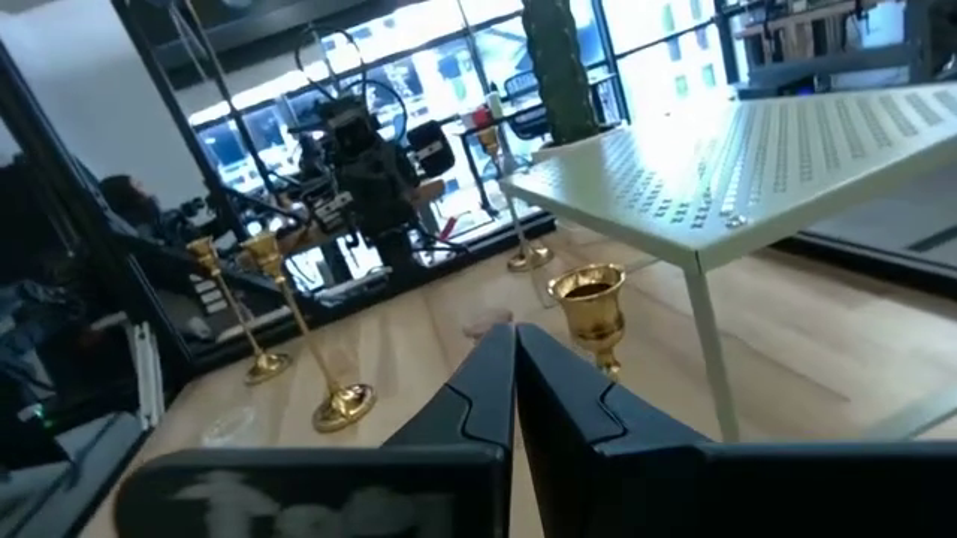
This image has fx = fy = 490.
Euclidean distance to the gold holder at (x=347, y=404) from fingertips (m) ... 0.409
